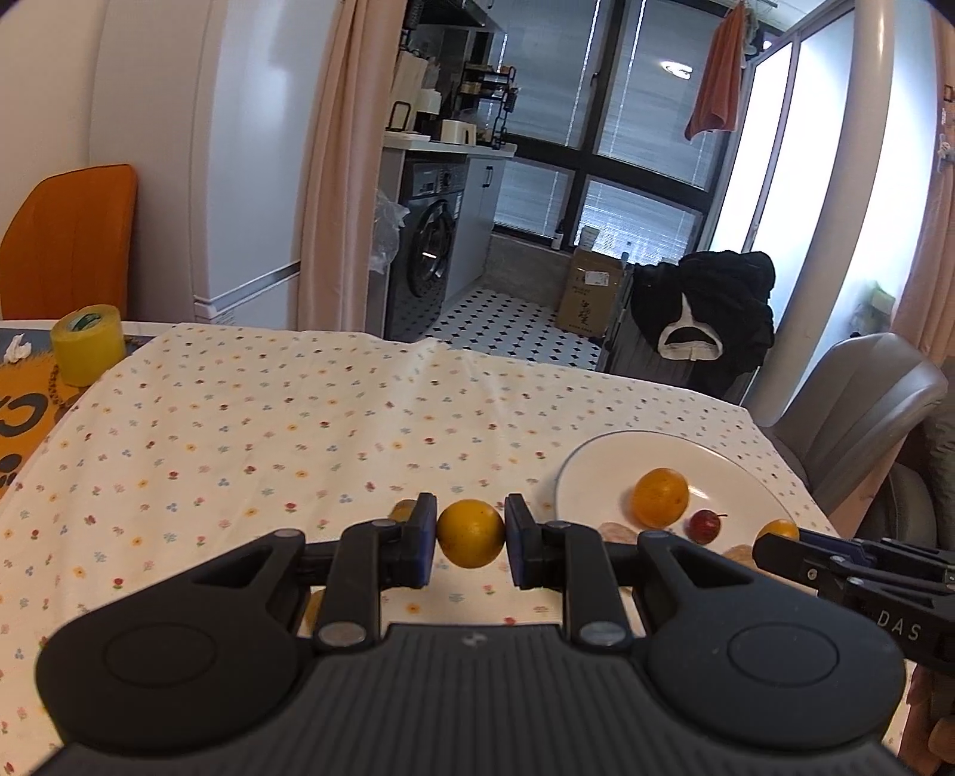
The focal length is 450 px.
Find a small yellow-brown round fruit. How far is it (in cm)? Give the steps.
Location: (469, 526)
Endpoints: (455, 502), (486, 564)
Size in the image = √((486 - 455)² + (564 - 502)²) = 69 px
True size ≈ 2.2 cm
Distance = focal length × true size / size in the image = 450 × 2.2 / 69 = 14.3 cm
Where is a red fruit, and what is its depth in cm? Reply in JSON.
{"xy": [704, 526], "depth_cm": 27.8}
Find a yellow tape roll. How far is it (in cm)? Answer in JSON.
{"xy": [101, 324], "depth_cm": 29.9}
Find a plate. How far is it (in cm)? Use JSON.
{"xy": [598, 478], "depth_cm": 30.0}
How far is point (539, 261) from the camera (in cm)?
259.1
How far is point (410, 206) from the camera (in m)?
1.475
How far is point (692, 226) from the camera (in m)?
2.301
